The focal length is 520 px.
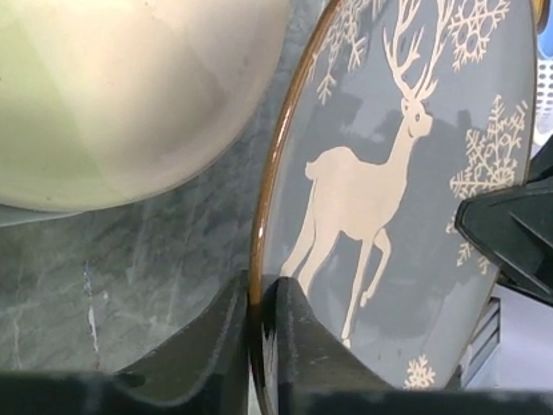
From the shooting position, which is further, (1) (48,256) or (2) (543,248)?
(2) (543,248)

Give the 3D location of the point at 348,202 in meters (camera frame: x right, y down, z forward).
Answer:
(0.025, -0.002, 0.181)

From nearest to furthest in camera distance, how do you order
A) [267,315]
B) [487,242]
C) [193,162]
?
[267,315], [193,162], [487,242]

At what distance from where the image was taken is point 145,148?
0.18m

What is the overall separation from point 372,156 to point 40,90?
0.358ft

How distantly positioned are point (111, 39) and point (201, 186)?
0.12 meters

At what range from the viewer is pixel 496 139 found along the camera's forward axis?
25.5 centimetres

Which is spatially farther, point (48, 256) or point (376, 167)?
point (48, 256)

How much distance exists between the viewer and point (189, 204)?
0.899ft

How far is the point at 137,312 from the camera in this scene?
0.825 ft

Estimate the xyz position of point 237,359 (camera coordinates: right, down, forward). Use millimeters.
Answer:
(-6, 25, 86)

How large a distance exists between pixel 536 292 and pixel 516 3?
0.15 metres

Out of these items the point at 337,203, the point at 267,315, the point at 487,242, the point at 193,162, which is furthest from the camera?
the point at 487,242

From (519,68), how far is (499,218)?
2.87 inches

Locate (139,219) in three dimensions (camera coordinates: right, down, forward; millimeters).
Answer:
(-65, 6, 249)

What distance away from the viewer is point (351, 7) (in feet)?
0.47

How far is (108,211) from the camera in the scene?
9.27 inches

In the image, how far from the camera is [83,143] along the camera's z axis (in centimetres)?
16.4

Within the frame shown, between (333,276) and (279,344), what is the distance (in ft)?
0.30

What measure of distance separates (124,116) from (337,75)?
0.07 m

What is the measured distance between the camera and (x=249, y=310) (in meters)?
0.11

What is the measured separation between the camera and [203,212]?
282mm

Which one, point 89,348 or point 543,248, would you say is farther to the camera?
point 543,248
